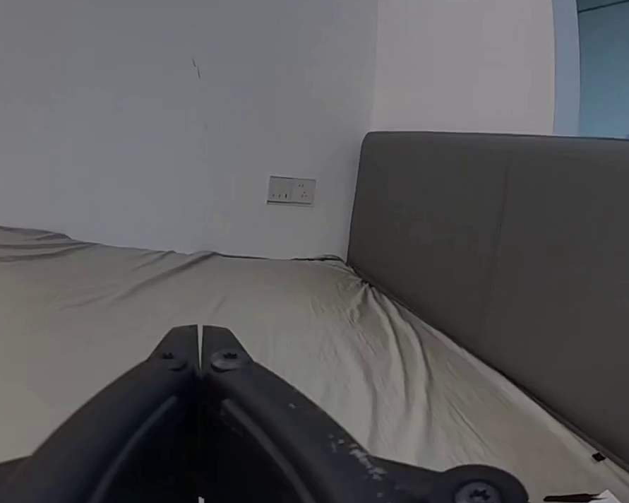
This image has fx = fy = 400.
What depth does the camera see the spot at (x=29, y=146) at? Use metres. approx. 1.07 metres
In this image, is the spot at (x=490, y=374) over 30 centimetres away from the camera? yes
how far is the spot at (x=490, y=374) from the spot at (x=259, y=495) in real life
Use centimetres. approx. 88 centimetres
